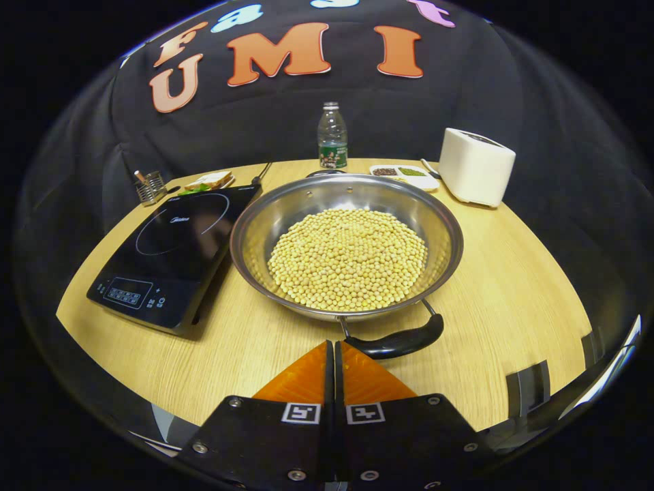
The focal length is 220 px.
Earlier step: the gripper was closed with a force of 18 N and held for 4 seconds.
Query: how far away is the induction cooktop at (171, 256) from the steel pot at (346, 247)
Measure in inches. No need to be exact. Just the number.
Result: 9
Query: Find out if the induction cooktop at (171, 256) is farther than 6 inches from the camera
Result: yes
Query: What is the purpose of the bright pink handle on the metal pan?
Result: The handle on the metal pan is black rather than bright pink, and it serves for holding the pan.
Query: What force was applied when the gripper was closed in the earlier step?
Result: The gripper was closed with a force of 18 N.
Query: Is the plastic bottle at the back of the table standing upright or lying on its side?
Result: The plastic bottle is standing upright.
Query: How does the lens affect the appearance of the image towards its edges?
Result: The wide-angle fisheye lens makes the scene appear curved, with darkness surrounding it towards the edges.
